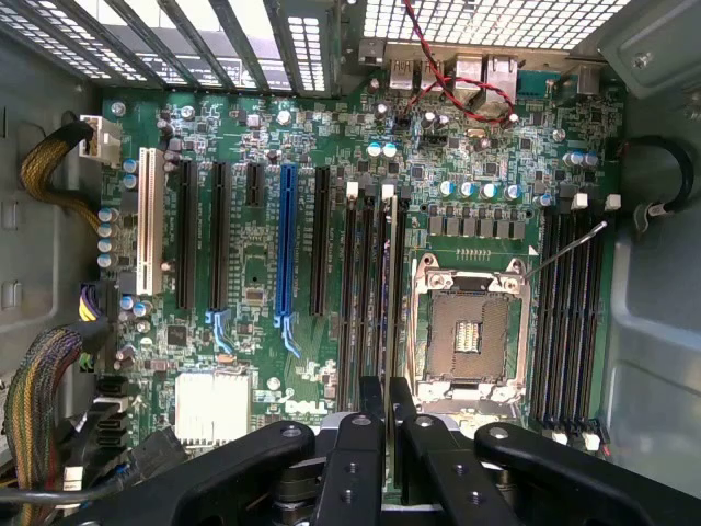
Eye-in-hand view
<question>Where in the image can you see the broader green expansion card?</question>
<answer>This photo doesn't show any broader green expansion card.</answer>
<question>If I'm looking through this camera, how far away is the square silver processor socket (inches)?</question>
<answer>10.7 in</answer>
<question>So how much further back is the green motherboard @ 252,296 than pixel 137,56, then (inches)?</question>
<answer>2.1 in</answer>
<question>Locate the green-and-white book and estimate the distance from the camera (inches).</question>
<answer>I don't see any green-and-white book in this image.</answer>
